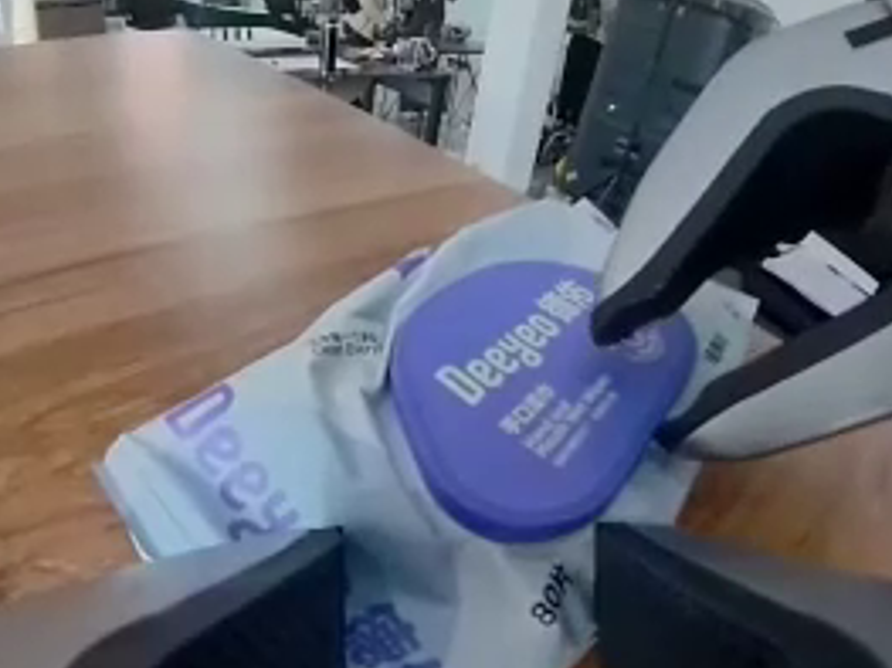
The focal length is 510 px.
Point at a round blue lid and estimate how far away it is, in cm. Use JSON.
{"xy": [530, 425], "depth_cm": 12.0}
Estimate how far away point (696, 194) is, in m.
0.128
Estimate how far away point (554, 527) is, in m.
0.101
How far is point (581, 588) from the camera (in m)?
0.097
